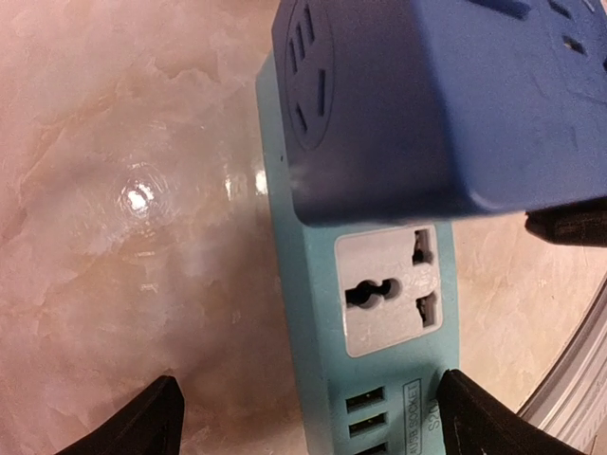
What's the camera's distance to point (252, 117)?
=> around 10.9 cm
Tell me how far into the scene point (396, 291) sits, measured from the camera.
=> around 9.1 cm
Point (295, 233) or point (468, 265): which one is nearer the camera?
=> point (295, 233)
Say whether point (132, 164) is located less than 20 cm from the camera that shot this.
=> yes
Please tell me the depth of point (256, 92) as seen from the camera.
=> around 10.9 cm
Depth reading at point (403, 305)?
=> around 9.1 cm
